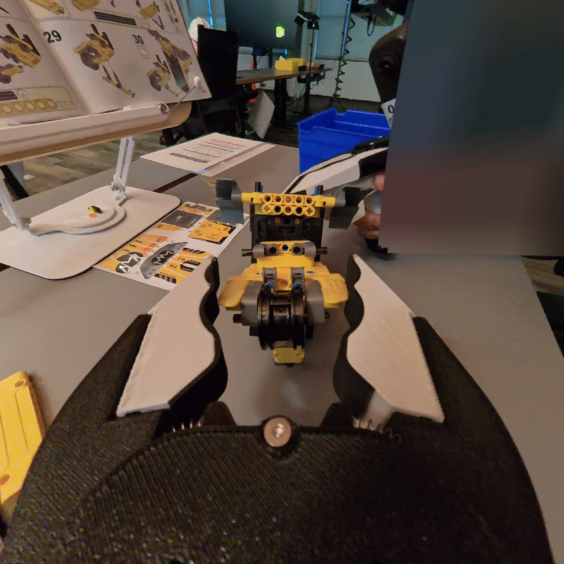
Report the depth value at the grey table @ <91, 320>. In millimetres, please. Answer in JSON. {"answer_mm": 233}
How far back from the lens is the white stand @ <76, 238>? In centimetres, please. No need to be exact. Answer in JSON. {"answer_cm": 32}
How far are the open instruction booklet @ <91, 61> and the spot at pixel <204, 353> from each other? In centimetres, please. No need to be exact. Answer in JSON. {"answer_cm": 33}
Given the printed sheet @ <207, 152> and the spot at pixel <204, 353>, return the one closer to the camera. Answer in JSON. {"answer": "spot at pixel <204, 353>"}
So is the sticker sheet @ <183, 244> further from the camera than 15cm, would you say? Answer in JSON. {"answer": true}
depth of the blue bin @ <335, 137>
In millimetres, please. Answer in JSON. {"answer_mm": 412}
